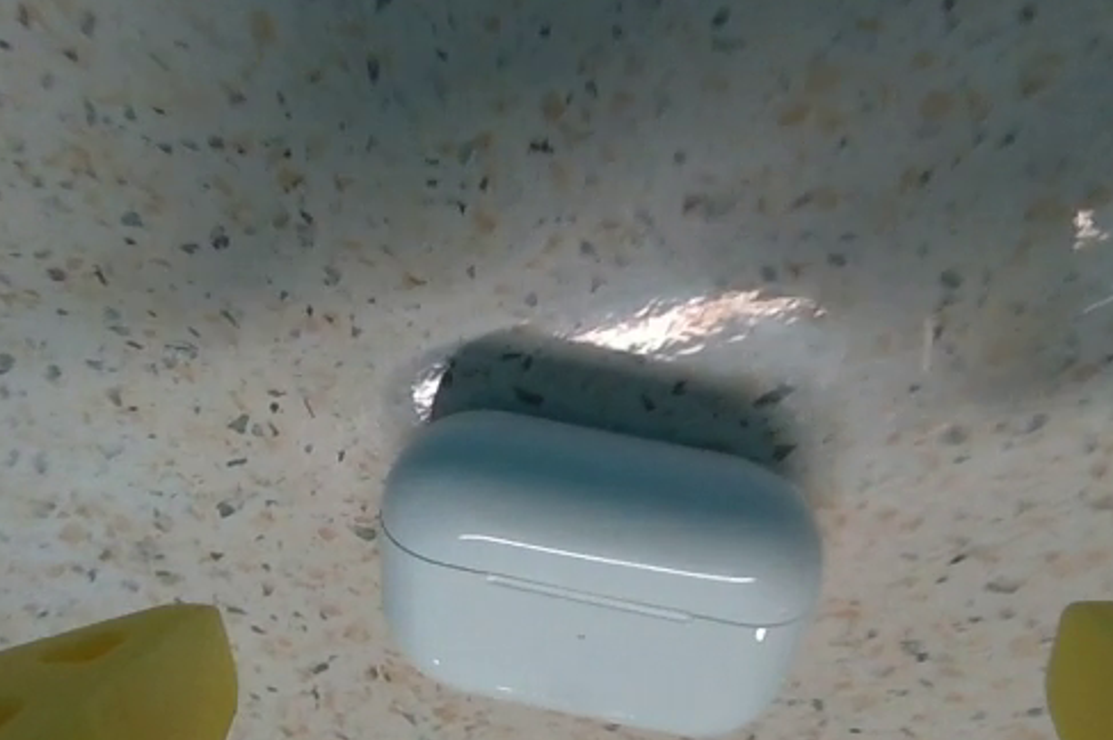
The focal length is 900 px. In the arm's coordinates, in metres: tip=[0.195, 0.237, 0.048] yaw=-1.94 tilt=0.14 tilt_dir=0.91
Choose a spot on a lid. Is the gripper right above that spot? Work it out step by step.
Lid: pixel (547, 503)
Going straight down, the gripper lands at: (659, 526)
Offset right in the picture ~ -0.014 m
Offset up in the picture ~ 0.002 m
Picture right, in the arm's axes = (cos(yaw), sin(yaw)) = (cos(-1.94), sin(-1.94)) = (-0.361, -0.933)
Picture up, in the arm's axes = (-sin(yaw), cos(yaw)) = (0.933, -0.361)
Move = offset right * picture right + offset up * picture up = -0.014 * (-0.361, -0.933) + 0.002 * (0.933, -0.361) = (0.007, 0.012) m
Target = tip + move = (0.195, 0.237) + (0.007, 0.012) = (0.202, 0.249) m
Distance to move = sqrt(0.007**2 + 0.012**2) = 0.014 m
Lined up (within 0.02 m)? 0.014 < 0.02, so yes
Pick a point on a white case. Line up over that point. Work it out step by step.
White case: pixel (588, 572)
Going straight down, the gripper lands at: (659, 526)
Offset right in the picture ~ -0.009 m
Offset up in the picture ~ -0.007 m
Picture right, in the arm's axes = (cos(yaw), sin(yaw)) = (cos(-1.94), sin(-1.94)) = (-0.361, -0.933)
Picture up, in the arm's axes = (-sin(yaw), cos(yaw)) = (0.933, -0.361)
Move = offset right * picture right + offset up * picture up = -0.009 * (-0.361, -0.933) + (-0.007) * (0.933, -0.361) = (-0.003, 0.011) m
Target = tip + move = (0.195, 0.237) + (-0.003, 0.011) = (0.192, 0.248) m
Distance to move = sqrt((-0.003)**2 + 0.011**2) = 0.011 m
Already lined up (within 0.02 m)? 0.011 < 0.02, so yes
